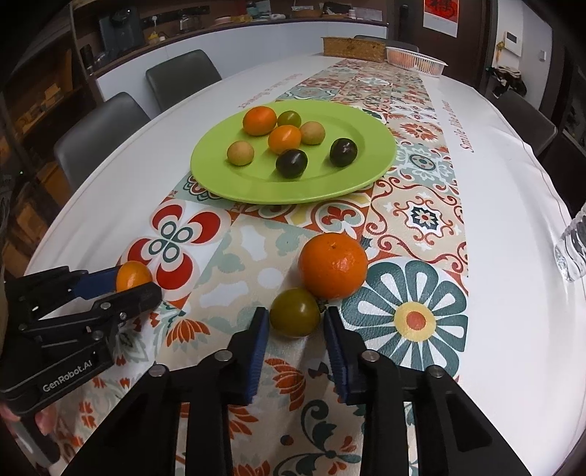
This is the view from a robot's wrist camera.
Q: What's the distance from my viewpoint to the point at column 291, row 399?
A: Roughly 10.6 cm.
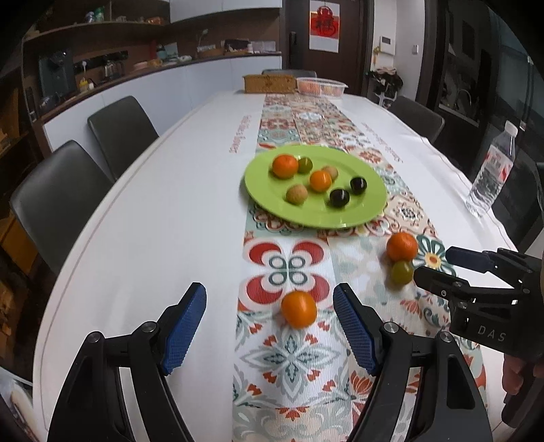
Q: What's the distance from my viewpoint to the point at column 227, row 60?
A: Roughly 139.1 cm.
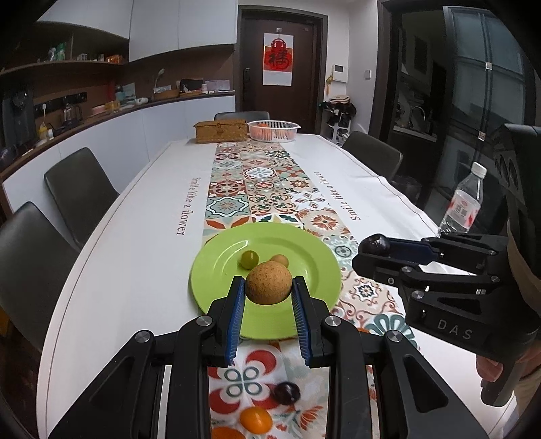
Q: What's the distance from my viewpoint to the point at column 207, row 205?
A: Roughly 47.0 cm.
